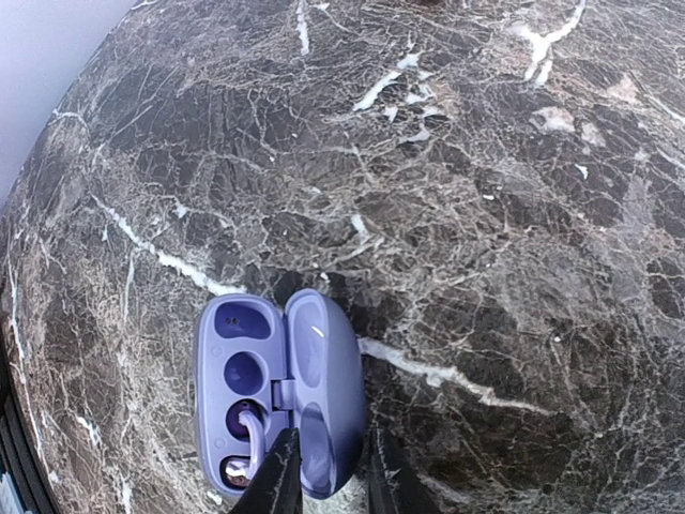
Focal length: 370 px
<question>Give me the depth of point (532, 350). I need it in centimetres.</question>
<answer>About 9.4 centimetres.</answer>
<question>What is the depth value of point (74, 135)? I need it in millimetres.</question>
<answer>Estimated at 274 millimetres.</answer>
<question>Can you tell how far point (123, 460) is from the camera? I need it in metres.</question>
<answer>The depth is 0.145 metres.</answer>
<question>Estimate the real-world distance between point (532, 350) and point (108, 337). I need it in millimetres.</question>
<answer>approx 196 millimetres</answer>
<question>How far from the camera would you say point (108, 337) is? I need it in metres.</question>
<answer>0.170 metres, roughly.</answer>
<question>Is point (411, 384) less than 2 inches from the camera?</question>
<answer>Nope</answer>
